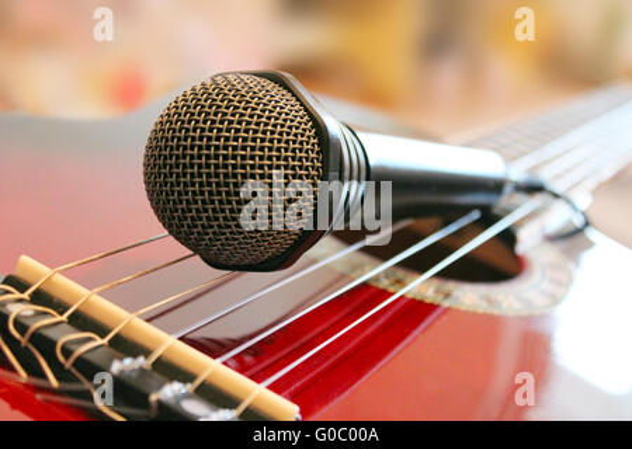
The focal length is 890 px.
Would you say the microphone at [306, 153] is wider than 9.3 centimetres? Return a boolean.
false
how far away is the microphone mesh grille at [225, 162] from the camera in this shot
[cm]
22.8 centimetres
How wide is the black microphone handle at [437, 174], for grasping purposes? [cm]
2.5 centimetres
